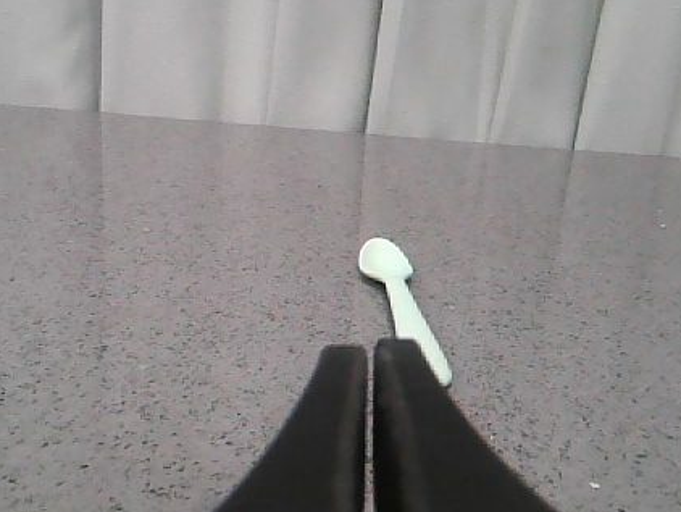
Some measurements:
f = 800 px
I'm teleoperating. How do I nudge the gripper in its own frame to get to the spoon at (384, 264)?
Move the gripper 1.8 centimetres to the right, 14.5 centimetres down and 33.0 centimetres forward.
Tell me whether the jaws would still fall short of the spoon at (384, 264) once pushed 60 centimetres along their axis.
Nope.
